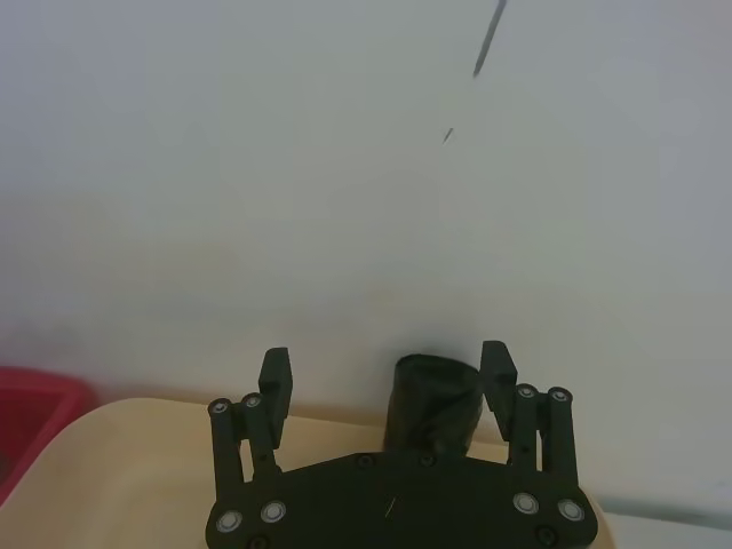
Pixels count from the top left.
| farthest of the surface at (319, 166) and the surface at (654, 112) | surface at (319, 166) |
| distant one of the surface at (657, 297), the surface at (73, 243) | surface at (73, 243) |
| the surface at (288, 132) distance from lens (inches) | 6.8 |
| the surface at (6, 313) depth (inches) | 12.0 |
| the surface at (355, 359) distance from viewpoint (inches) | 11.0 |
